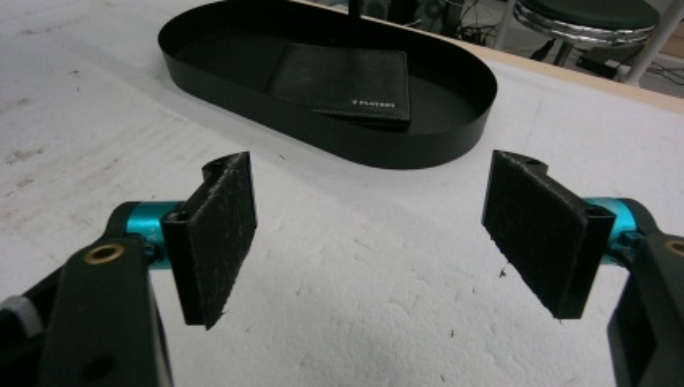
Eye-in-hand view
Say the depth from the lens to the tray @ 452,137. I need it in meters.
approx. 0.223 meters
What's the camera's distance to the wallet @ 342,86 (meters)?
approx. 0.276 meters
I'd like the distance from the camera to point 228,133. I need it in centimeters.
approx. 25.6 centimeters
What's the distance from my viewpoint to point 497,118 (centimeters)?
approx. 28.0 centimeters
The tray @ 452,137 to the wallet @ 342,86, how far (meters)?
approx. 0.100 meters
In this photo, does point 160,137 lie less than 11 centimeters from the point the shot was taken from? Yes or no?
no
